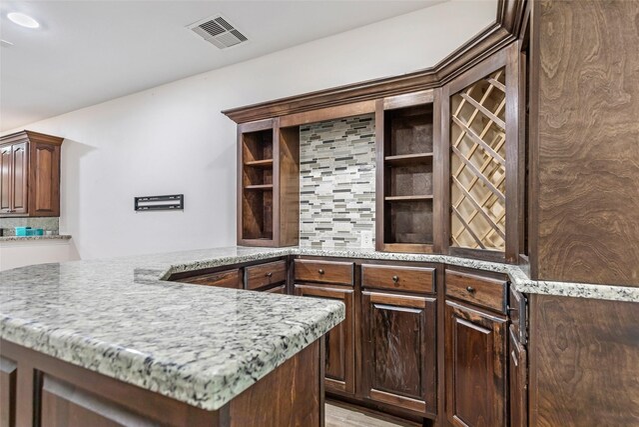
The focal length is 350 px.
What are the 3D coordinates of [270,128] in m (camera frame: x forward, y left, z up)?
(2.77, 0.39, 0.66)

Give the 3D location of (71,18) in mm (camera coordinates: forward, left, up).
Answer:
(2553, 1787, 1402)

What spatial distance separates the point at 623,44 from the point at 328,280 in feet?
5.83

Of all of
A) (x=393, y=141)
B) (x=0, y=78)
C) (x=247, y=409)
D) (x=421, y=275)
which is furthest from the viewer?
(x=0, y=78)

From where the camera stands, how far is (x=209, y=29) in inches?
107

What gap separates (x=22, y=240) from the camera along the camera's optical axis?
4.28 metres

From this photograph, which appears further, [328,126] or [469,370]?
[328,126]

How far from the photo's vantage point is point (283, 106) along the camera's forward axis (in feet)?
8.67

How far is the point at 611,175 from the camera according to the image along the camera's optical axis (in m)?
1.09

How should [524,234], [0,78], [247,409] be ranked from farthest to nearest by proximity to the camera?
[0,78] → [524,234] → [247,409]

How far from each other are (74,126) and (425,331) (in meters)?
4.95

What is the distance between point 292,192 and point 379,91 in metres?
1.05

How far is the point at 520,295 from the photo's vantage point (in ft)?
4.08

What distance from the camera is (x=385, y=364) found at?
211cm

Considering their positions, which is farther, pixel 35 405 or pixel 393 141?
pixel 393 141

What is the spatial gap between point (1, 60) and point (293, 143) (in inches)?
110

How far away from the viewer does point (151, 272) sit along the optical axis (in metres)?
1.40

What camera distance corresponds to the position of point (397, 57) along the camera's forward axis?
8.57 feet

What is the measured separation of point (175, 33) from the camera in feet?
9.09

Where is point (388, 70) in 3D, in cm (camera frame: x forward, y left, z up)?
(264, -52, 106)

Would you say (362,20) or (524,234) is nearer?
(524,234)

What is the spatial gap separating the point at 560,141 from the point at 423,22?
1.77 metres

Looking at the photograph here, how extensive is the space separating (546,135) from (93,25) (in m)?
3.06
